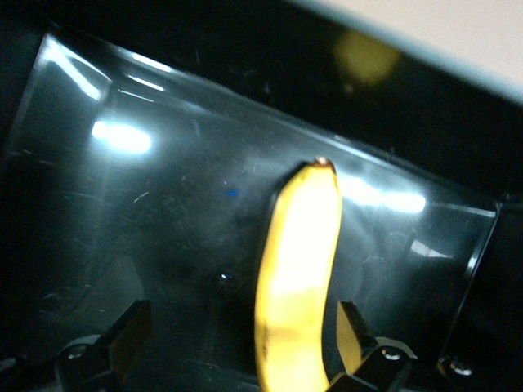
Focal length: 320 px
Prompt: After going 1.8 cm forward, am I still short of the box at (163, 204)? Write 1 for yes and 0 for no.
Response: 1

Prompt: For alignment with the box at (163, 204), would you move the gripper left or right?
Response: Left

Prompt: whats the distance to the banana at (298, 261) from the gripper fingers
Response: 4.2 cm

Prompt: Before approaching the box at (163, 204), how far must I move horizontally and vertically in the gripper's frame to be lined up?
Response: Left by 5.0 cm, then up by 5.7 cm

